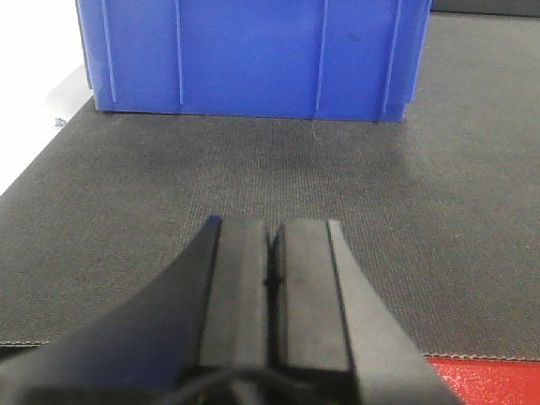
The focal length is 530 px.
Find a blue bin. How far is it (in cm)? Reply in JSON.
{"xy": [253, 15], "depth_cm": 48.2}
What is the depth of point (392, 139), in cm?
49.6
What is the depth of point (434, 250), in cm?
34.1
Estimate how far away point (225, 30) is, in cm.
48.8
